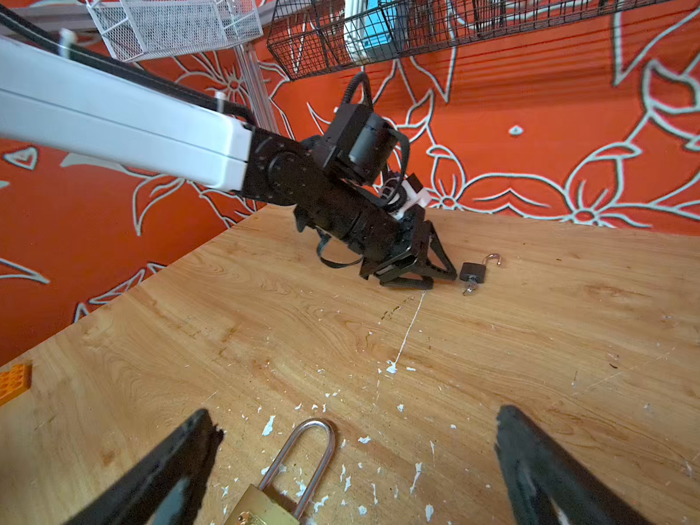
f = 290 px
The closed brass padlock located at (282, 477) or point (179, 347): which one is farther away from the camera?
(1) the closed brass padlock located at (282, 477)
(2) point (179, 347)
Answer: 2
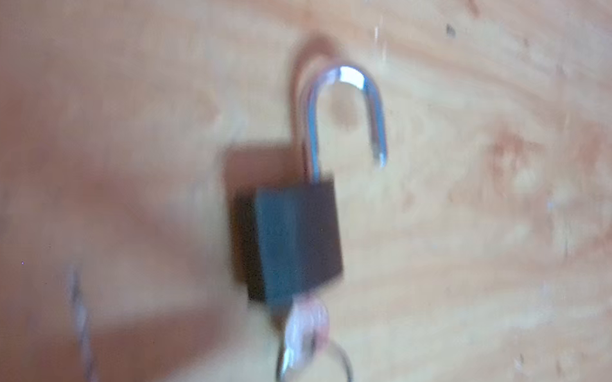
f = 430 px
The black padlock located at (291, 246) or point (340, 338): which one is farther away from the camera?
(1) point (340, 338)
(2) the black padlock located at (291, 246)
Answer: 1
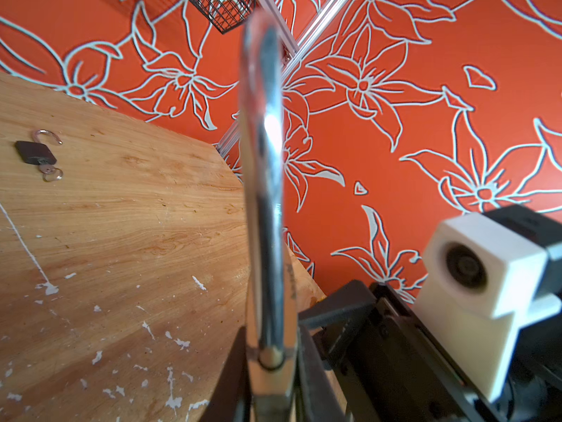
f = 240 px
Point (61, 292) or point (184, 64): which one is farther away from the camera?
(1) point (184, 64)
(2) point (61, 292)
Answer: 1
